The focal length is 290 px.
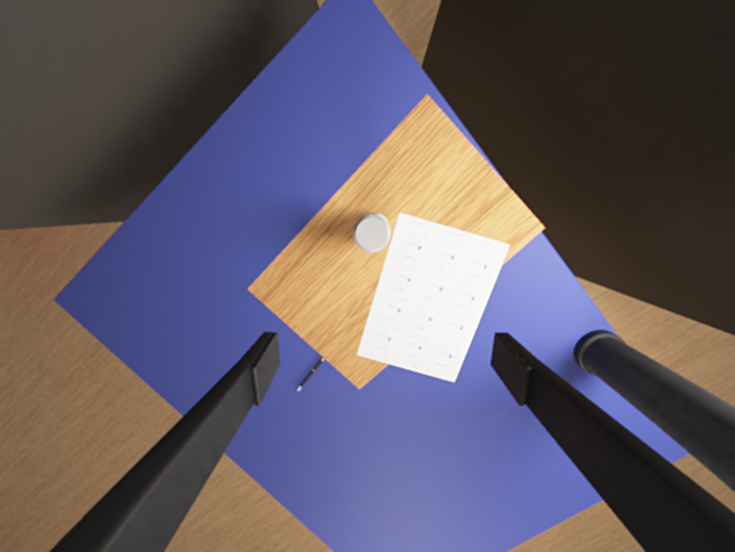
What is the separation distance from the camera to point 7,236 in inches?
59.32

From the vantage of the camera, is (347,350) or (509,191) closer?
(509,191)

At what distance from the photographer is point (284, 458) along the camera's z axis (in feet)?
2.23

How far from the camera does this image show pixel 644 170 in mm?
632

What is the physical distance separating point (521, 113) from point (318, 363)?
88.6cm

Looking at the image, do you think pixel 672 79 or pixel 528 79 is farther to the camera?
pixel 528 79

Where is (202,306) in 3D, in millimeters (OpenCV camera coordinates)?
(-335, 62, 597)

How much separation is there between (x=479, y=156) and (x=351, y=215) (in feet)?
0.80

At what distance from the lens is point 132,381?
168.0cm

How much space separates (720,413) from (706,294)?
592 millimetres

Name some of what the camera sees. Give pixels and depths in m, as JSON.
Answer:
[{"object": "pencil", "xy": [310, 374], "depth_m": 0.615}, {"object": "can", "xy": [372, 232], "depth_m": 0.414}]

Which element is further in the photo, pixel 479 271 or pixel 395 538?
pixel 395 538

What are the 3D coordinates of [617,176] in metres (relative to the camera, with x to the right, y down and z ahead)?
(0.603, -0.240, 0.710)

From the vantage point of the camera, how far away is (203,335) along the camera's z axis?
2.009 ft

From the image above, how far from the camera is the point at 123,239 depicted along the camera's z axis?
22.48 inches

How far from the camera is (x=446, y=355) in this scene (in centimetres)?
59.9

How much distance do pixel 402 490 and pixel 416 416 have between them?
0.662ft

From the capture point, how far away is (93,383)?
5.562 feet
